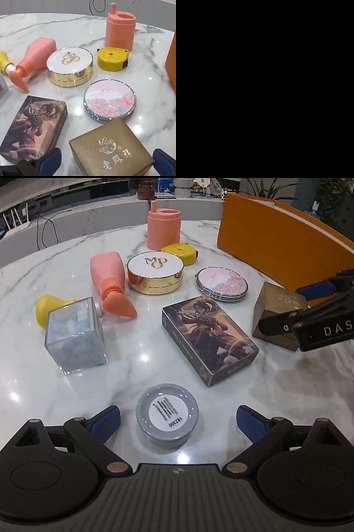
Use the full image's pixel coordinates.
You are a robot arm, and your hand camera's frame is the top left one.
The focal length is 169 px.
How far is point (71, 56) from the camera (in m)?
0.251
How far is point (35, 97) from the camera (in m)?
0.202
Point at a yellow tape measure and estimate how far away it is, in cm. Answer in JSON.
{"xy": [113, 58], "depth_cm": 26.6}
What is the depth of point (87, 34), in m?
0.358
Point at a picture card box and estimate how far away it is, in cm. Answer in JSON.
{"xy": [35, 128], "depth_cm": 17.5}
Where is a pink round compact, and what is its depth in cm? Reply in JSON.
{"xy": [109, 100], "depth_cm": 21.8}
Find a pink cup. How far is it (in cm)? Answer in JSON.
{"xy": [120, 29], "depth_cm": 27.4}
